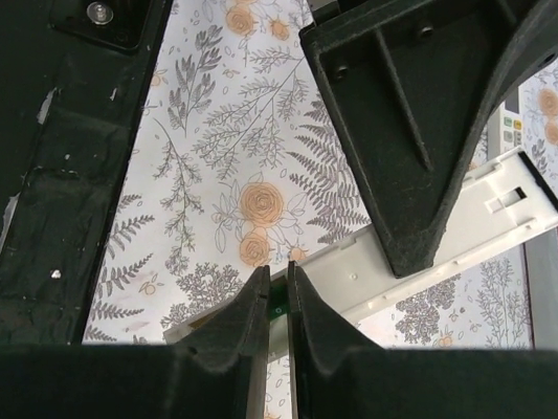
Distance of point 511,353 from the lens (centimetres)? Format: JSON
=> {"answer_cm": 3.4}
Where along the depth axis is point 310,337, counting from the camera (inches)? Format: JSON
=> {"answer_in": 3.1}
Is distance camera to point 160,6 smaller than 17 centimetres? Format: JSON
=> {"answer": false}
